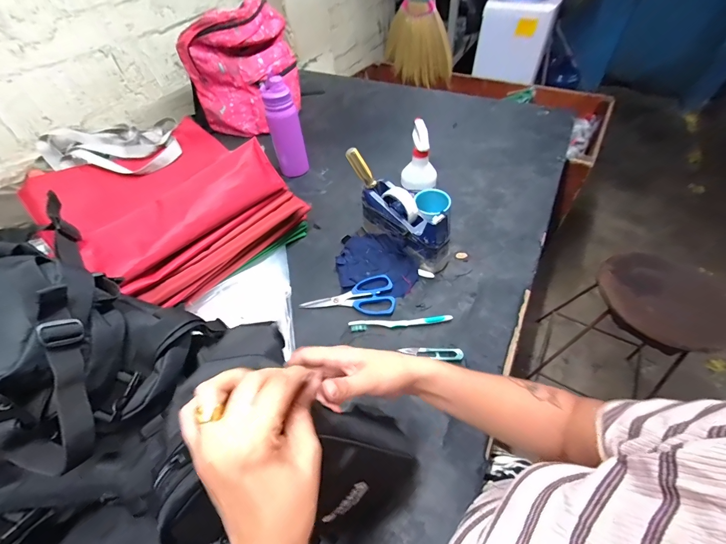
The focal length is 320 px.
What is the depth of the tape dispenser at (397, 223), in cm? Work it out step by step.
Opposite edges: (361, 197), (449, 248)
Real size across the line of sight ≈ 20.5 cm
Apparent size = √((449 − 361)² + (248 − 197)²) = 102 px
Distance from the camera = focal length × real size / apparent size = 320 × 20.5 / 102 = 64.3 cm
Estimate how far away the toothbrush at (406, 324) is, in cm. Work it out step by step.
Opposite edges: (349, 326), (452, 319)
Real size across the line of sight ≈ 18.3 cm
Apparent size = √((452 − 349)² + (326 − 319)²) = 103 px
Distance from the camera = focal length × real size / apparent size = 320 × 18.3 / 103 = 56.9 cm
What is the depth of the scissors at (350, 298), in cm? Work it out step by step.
Opposite edges: (301, 304), (396, 304)
Real size across the line of sight ≈ 18.1 cm
Apparent size = 396 − 301 = 95 px
Distance from the camera = focal length × real size / apparent size = 320 × 18.1 / 95 = 61.0 cm
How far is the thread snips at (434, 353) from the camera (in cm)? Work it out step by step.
Opposite edges: (398, 351), (463, 353)
Real size across the line of sight ≈ 10.8 cm
Apparent size = √((463 − 398)² + (353 − 351)²) = 65 px
Distance from the camera = focal length × real size / apparent size = 320 × 10.8 / 65 = 53.2 cm
